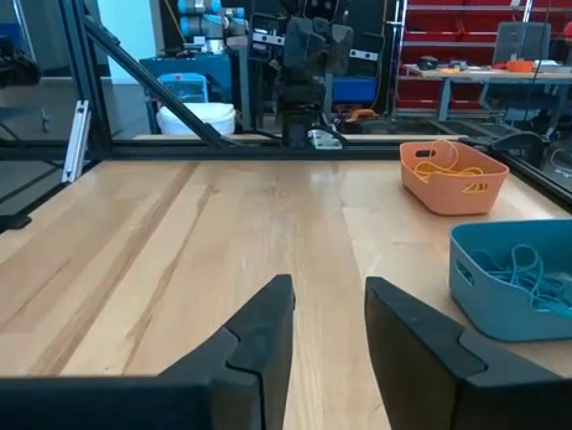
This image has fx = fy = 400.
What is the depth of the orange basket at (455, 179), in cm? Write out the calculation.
Real size ≈ 13.7 cm
Edges: (403, 177), (505, 177)
Size in the image = 505 − 403 = 102 px
Distance = focal length × real size / size in the image = 400 × 13.7 / 102 = 53.7 cm
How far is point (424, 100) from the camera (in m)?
3.358
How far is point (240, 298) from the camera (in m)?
0.367
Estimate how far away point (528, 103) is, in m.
3.024
